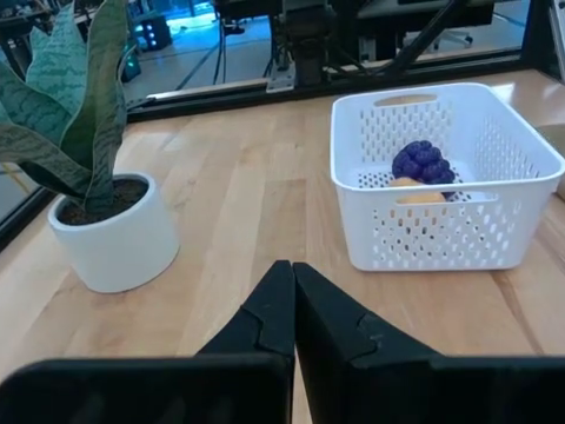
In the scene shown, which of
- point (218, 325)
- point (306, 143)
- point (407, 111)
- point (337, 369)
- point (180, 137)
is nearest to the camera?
point (337, 369)

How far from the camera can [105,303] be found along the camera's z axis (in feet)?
1.081

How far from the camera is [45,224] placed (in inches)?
18.10

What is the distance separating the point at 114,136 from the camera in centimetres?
29.4

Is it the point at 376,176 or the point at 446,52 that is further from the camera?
the point at 446,52

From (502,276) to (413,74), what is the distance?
0.454 meters

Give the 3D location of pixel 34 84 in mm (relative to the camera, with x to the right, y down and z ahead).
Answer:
(-213, -110, 314)

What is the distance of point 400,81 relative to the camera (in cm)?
65.1

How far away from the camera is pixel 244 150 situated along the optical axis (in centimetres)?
54.4

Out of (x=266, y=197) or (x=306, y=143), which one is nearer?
(x=266, y=197)

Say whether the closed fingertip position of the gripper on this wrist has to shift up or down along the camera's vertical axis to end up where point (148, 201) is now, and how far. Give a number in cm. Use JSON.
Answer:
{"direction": "up", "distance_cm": 2.9}

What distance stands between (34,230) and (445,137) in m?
0.488

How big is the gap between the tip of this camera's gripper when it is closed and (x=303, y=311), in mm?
24

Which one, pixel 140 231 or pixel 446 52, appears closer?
pixel 140 231

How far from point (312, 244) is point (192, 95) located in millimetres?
506

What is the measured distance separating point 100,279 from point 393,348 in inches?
12.71

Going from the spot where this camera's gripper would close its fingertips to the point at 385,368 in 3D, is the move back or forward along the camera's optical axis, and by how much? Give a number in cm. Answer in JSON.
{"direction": "back", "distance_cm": 6.1}

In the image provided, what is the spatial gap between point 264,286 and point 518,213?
23.2 centimetres

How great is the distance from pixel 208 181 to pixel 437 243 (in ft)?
0.973

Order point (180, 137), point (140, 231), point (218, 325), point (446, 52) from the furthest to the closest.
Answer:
point (446, 52) > point (180, 137) > point (140, 231) > point (218, 325)

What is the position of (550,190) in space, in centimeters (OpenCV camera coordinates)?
(16.8, -1.4, 24.8)

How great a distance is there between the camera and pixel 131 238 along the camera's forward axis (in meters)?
0.318

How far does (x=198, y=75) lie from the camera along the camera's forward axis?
3.255m

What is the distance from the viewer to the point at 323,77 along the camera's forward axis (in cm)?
67.9

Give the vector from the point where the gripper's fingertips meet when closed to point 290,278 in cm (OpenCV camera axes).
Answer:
(-0.2, -0.4, -1.6)

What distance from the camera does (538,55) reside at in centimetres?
61.0

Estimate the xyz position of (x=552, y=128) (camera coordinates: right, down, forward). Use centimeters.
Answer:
(27.7, -8.5, 40.6)
